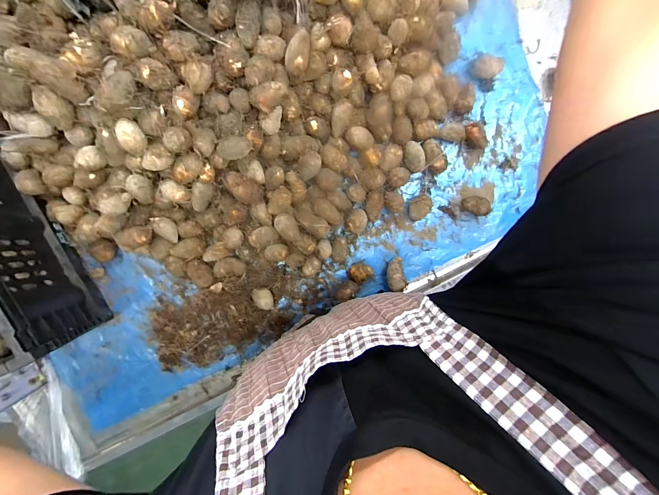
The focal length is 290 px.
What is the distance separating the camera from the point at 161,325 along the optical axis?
57.8 cm

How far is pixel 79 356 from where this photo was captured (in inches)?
23.10

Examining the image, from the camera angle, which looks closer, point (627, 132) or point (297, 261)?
point (627, 132)

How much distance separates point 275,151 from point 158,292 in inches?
14.19

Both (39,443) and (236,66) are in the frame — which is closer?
(236,66)

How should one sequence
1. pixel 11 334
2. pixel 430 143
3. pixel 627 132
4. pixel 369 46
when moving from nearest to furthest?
pixel 627 132 → pixel 11 334 → pixel 369 46 → pixel 430 143

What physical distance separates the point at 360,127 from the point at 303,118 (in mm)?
104

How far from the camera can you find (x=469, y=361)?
203 millimetres

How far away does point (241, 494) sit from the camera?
7.73 inches

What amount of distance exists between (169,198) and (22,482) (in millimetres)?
375

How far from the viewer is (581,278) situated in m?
0.172

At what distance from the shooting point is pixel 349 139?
52.9 cm

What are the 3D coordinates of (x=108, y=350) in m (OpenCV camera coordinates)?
(-0.441, 0.207, 0.585)

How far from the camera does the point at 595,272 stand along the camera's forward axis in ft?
0.554

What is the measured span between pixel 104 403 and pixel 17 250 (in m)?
0.348

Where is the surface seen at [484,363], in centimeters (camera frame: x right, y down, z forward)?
(10.4, 7.8, 19.6)

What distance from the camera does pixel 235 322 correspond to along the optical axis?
0.582 metres

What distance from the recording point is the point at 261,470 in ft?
0.679

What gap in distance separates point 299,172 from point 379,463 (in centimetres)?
44.3

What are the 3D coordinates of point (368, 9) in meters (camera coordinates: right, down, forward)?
(0.063, -0.386, 0.474)

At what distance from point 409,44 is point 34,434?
1.035 m

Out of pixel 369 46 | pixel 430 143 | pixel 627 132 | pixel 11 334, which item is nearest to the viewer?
pixel 627 132
